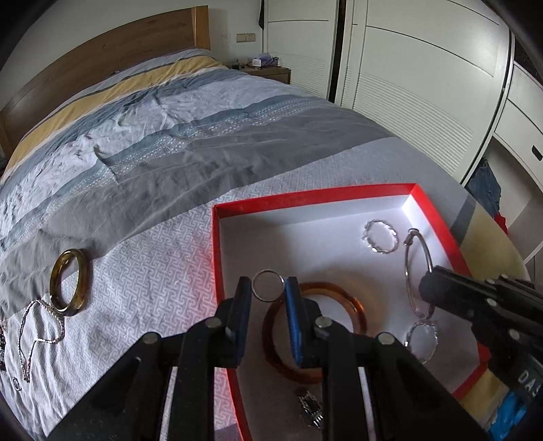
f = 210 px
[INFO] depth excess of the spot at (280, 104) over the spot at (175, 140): 9.9 centimetres
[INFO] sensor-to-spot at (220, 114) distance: 37.4 centimetres
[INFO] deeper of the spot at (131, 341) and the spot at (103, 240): The spot at (103, 240)
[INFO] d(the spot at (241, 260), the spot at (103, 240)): 15.7 centimetres
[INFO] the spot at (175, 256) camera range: 16.4 centimetres
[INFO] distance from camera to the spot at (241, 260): 16.4 centimetres
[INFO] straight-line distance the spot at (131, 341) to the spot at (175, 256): 8.3 centimetres
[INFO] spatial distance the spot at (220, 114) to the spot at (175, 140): 12.9 centimetres
